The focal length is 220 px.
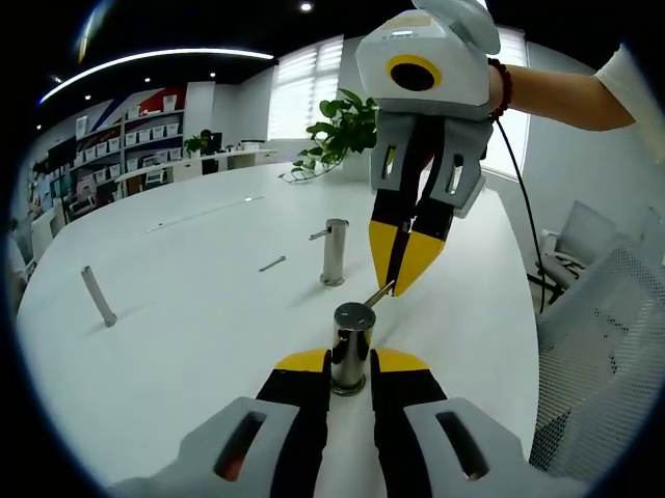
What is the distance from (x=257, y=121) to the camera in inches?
146.44

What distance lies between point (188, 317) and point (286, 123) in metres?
4.062

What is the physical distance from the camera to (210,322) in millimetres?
153

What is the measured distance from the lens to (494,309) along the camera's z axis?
20.0 centimetres

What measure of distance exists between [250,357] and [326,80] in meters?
3.641

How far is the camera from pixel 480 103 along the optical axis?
0.264 ft

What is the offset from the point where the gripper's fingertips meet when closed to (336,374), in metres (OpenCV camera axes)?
(-0.010, 0.011, -0.003)

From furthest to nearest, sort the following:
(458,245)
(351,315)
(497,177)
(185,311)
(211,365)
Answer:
(497,177)
(458,245)
(185,311)
(211,365)
(351,315)

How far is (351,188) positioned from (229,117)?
536.2cm

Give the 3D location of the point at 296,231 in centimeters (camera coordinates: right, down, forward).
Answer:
(-7.8, -3.2, 32.8)

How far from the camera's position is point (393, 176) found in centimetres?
13.4

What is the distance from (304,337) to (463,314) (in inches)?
6.05

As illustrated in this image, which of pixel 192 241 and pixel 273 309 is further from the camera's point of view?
pixel 192 241

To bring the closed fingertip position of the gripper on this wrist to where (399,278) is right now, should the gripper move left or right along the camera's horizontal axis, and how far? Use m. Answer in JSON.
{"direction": "right", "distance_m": 0.029}

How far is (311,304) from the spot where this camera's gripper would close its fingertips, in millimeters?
86

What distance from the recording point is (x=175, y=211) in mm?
380

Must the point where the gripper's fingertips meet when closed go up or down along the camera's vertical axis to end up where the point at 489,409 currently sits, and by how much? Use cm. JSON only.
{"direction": "down", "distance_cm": 5.2}

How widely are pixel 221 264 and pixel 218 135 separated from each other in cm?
369.6

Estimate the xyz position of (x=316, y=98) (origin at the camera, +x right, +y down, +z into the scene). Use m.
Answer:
(-0.493, -2.428, 2.788)

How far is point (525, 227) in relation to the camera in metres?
1.642

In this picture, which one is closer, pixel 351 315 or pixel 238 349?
pixel 351 315

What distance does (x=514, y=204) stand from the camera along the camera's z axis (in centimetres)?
165.7

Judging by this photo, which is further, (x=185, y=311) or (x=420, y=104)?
(x=185, y=311)

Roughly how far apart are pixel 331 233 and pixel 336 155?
59.6 cm

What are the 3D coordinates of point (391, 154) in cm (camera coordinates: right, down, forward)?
(3.0, -6.7, 13.7)

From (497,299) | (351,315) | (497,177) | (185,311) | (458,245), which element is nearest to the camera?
(351,315)

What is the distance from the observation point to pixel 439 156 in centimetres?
12.2
